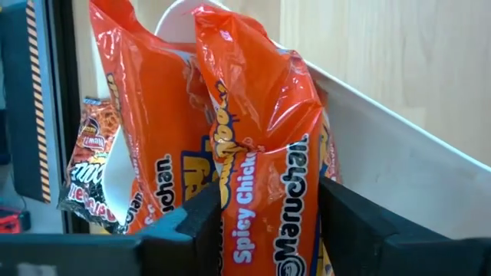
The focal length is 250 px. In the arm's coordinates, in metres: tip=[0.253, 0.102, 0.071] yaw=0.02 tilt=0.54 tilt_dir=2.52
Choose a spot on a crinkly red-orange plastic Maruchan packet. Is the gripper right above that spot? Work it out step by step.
Crinkly red-orange plastic Maruchan packet: pixel (261, 146)
Going straight down, the gripper lands at: (270, 183)
Error right in the picture: about 0.005 m (measured in the arm's xy plane; from this camera angle, the point appears left of the landing spot)
Error up in the picture: about 0.018 m
Picture right, in the arm's axes = (cos(yaw), sin(yaw)) = (cos(0.02), sin(0.02)) = (1.000, 0.020)
Picture up, in the arm's axes = (-sin(yaw), cos(yaw)) = (-0.020, 1.000)
Move = error right * picture right + error up * picture up = 0.005 * (1.000, 0.020) + 0.018 * (-0.020, 1.000) = (0.005, 0.018) m
Goal = tip + move = (0.253, 0.102) + (0.005, 0.018) = (0.258, 0.120) m
Distance to move = sqrt(0.005^2 + 0.018^2) = 0.019 m
Lined up (within 0.02 m)? 0.019 < 0.02, so yes
